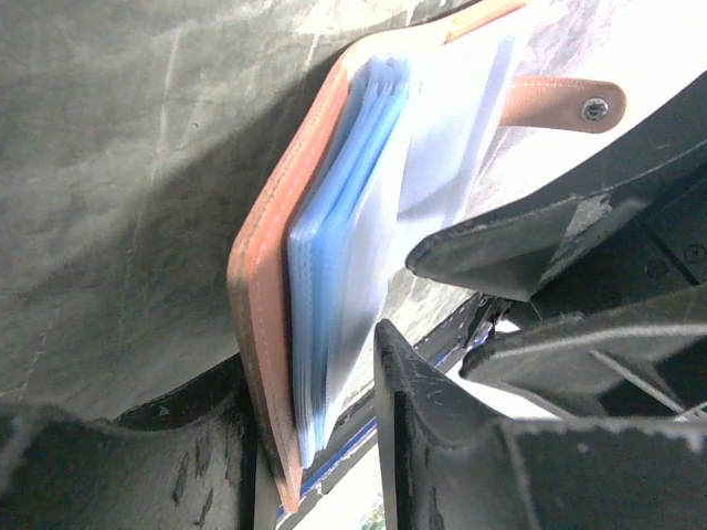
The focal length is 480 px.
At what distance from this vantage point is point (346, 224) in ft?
0.286

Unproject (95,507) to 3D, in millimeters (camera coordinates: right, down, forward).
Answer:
(-22, 21, 40)

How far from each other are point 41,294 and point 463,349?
440 millimetres

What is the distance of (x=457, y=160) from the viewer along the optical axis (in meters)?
0.167

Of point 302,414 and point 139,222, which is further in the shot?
point 302,414

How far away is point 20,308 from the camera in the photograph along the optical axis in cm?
7.9

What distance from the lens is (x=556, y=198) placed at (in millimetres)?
147

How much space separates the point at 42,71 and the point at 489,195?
0.239m

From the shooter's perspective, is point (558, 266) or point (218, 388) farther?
point (558, 266)

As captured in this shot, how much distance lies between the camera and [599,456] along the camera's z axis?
32mm

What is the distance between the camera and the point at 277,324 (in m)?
0.084

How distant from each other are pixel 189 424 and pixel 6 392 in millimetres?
44

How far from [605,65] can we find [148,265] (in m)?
0.339

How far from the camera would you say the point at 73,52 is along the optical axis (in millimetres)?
65

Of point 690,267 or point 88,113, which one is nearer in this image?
point 88,113

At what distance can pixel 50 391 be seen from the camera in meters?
0.094

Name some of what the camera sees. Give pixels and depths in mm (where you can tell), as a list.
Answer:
- cover (261,289): 74 mm
- blue clear pockets (346,221)

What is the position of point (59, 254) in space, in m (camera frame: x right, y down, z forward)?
(-0.049, -0.002, 0.080)
